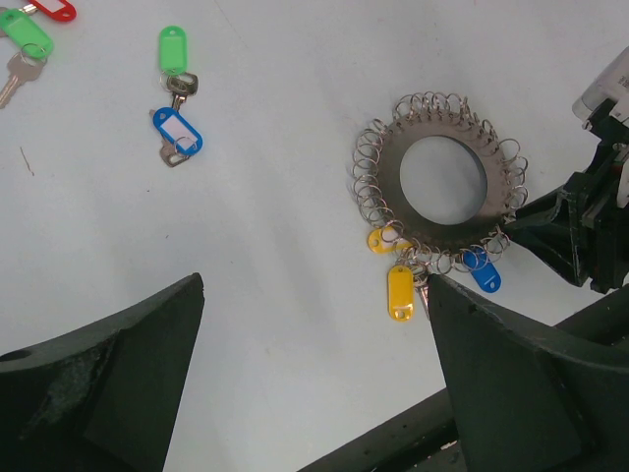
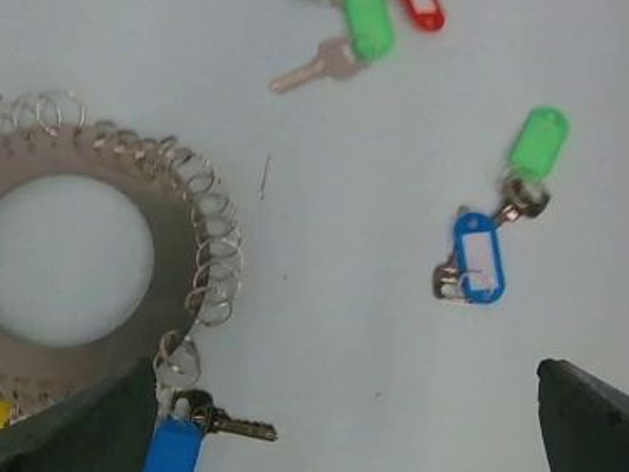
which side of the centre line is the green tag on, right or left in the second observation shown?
Right.

